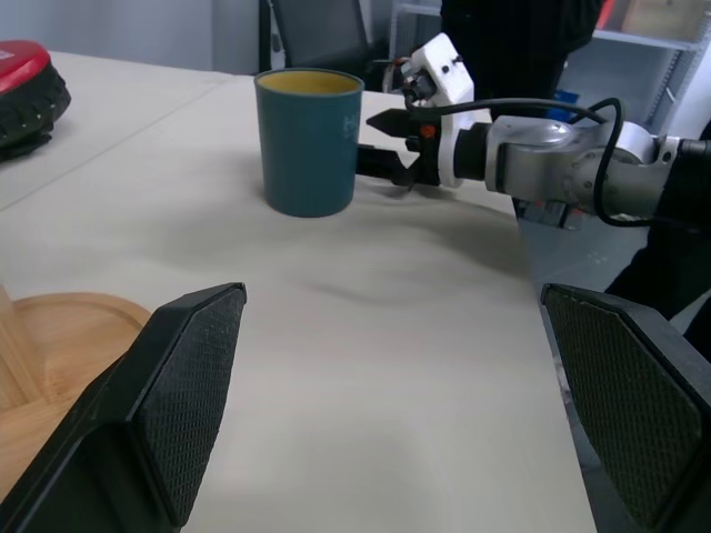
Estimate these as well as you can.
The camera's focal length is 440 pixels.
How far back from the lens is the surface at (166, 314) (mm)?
About 75 mm from the camera.
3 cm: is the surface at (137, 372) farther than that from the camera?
yes
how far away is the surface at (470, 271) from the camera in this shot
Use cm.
Roughly 31.0 cm.
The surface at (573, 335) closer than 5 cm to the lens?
no
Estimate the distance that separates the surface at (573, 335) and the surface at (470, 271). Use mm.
Approximately 225 mm.
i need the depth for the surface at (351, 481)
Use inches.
Roughly 7.1 in from the viewpoint.
